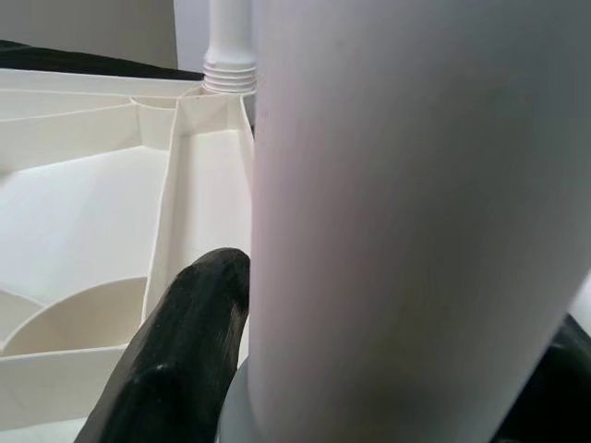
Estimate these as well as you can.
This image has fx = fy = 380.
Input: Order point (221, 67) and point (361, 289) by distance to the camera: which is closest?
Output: point (361, 289)
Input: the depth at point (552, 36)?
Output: 42 mm
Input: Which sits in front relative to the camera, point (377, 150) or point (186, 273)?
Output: point (377, 150)
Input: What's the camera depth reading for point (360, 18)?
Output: 45 mm
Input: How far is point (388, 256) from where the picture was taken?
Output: 53 mm
